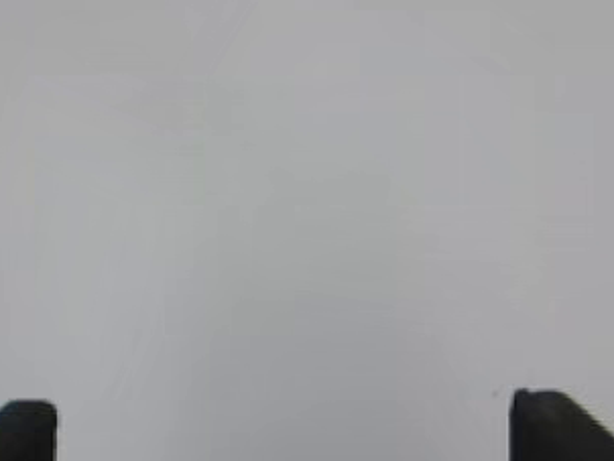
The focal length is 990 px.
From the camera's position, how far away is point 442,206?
433 millimetres

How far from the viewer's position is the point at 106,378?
0.364 meters

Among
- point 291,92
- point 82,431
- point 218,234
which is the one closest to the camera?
point 82,431

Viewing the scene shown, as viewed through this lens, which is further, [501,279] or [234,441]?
[501,279]

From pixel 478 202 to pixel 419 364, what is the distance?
9.0 centimetres

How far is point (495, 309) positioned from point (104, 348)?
155 mm

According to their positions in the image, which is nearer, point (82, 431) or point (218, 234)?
point (82, 431)

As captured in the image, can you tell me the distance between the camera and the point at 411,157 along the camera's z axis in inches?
17.67

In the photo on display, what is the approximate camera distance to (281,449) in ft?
1.162

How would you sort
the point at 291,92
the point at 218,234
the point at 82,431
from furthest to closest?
1. the point at 291,92
2. the point at 218,234
3. the point at 82,431

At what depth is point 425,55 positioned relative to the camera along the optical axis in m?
0.492

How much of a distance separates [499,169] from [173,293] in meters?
0.160

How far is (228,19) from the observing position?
49.2 cm

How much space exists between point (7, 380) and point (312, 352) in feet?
0.370

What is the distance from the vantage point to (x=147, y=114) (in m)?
0.447

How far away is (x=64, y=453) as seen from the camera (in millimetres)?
344

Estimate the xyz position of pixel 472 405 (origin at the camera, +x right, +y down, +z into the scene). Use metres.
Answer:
(0.062, 0.066, 0.374)

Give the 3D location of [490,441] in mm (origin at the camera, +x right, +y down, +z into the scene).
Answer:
(68, 78, 365)

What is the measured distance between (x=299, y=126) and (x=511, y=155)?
0.319ft

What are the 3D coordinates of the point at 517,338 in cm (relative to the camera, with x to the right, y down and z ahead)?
(8.3, 4.3, 39.5)

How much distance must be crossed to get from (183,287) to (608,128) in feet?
0.718

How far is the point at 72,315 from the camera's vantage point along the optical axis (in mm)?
379

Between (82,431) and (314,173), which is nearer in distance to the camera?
(82,431)
